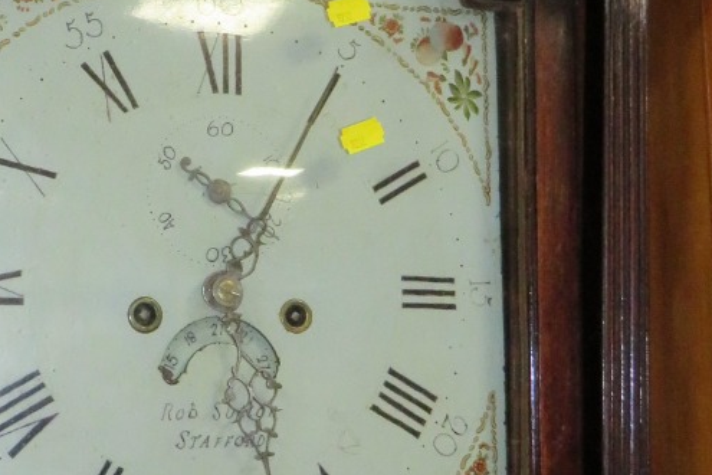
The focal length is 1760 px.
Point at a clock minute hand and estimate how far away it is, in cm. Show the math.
Location: (261, 218)
Edge pixels: (238, 265), (337, 72)
Span in pixels = √((337 − 238)² + (265 − 72)²) = 217 px
Actual span ≈ 12.4 cm
Distance from the camera = focal length × actual span ÷ span in pixels = 1760 × 12.4 ÷ 217 = 100.6 cm
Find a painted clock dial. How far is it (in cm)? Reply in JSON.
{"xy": [203, 233], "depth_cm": 99.2}
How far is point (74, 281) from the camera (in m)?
0.961
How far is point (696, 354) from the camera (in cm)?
107.9
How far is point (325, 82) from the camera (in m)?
1.032
